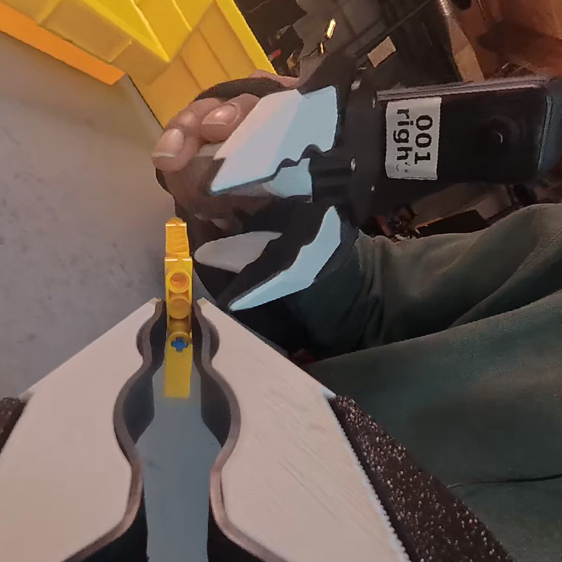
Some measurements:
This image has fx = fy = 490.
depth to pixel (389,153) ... 30.1 centimeters
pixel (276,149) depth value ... 18.6 centimeters
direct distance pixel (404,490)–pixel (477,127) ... 22.3 centimeters
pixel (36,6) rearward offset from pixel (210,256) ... 3.6 centimeters
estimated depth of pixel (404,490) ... 7.8 centimeters
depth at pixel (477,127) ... 26.5 centimeters
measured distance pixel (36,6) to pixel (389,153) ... 21.1 centimeters
